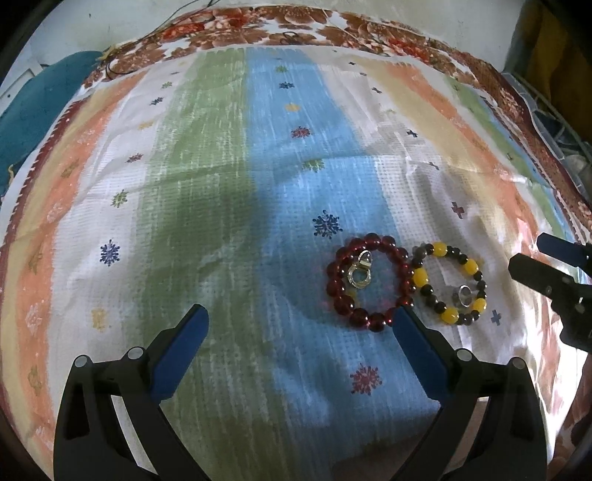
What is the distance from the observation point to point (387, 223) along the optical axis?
18.0 cm

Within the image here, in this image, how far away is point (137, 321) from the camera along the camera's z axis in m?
0.12

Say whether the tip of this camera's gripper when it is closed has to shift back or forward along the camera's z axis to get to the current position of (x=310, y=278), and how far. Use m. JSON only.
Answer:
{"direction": "forward", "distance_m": 0.026}

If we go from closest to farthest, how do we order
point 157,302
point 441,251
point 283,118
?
1. point 157,302
2. point 441,251
3. point 283,118

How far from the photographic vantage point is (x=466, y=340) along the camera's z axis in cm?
13.9

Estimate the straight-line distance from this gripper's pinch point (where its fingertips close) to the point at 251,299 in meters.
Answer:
0.04

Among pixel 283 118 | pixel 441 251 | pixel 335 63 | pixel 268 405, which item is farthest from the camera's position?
pixel 335 63

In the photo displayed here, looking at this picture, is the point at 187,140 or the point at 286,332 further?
the point at 187,140

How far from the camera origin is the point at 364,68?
33.4 cm

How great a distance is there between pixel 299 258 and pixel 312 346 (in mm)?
62

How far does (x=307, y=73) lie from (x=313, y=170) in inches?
9.06

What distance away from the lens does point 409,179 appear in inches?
7.90

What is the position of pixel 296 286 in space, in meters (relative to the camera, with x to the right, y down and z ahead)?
(-0.002, 0.028, 0.153)

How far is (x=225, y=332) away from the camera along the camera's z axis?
0.435 feet

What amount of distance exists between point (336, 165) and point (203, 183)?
0.394 feet

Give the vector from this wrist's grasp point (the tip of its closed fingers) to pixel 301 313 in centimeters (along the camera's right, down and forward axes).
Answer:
(0.1, 1.1, 1.4)

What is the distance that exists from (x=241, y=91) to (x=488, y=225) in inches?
13.95

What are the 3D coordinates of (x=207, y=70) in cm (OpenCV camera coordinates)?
(-16.0, -29.9, 28.1)

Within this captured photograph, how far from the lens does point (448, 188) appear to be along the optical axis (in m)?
0.20

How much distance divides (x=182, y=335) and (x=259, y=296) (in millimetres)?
71

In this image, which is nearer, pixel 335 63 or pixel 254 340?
pixel 254 340

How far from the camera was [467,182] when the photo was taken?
21.4 cm

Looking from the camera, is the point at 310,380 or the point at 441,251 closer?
the point at 310,380

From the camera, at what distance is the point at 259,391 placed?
117mm

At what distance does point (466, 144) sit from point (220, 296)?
38.0 cm

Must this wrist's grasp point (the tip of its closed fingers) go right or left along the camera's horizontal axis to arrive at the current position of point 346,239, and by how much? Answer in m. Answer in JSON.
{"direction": "right", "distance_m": 0.036}

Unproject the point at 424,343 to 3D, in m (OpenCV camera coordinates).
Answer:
(0.049, 0.040, 0.075)
